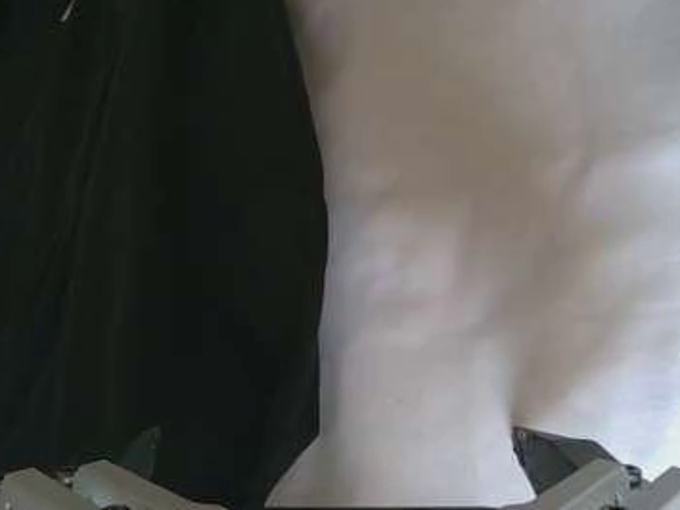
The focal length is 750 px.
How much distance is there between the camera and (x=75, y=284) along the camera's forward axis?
332 millimetres

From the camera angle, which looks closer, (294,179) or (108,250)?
(294,179)

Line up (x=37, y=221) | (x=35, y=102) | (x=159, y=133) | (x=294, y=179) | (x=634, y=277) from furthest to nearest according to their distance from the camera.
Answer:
(x=35, y=102)
(x=37, y=221)
(x=159, y=133)
(x=294, y=179)
(x=634, y=277)

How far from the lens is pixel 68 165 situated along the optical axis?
407 millimetres

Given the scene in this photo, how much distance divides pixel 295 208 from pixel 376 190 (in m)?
0.031

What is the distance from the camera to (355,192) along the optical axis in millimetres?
279

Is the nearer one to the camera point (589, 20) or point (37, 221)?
point (589, 20)

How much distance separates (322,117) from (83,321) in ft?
0.443

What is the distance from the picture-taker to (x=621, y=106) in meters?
0.233

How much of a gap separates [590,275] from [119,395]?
0.568 ft

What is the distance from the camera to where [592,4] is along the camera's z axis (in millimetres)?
250

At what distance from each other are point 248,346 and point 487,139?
0.112 metres

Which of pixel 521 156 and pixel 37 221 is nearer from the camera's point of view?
pixel 521 156

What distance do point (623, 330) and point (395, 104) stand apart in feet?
0.394

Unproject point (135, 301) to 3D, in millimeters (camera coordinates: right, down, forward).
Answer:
(-86, 20, 309)

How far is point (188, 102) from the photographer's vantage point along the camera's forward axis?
0.323 metres

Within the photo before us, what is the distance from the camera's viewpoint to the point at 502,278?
235mm

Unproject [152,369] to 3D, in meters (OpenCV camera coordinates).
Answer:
(-0.071, 0.043, 0.281)

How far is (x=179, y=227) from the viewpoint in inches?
12.27

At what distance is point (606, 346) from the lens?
213mm

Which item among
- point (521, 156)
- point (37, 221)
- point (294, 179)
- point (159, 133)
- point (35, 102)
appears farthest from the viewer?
point (35, 102)

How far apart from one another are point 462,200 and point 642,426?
90 millimetres

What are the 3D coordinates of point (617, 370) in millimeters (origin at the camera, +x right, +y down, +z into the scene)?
(76, 32, 210)
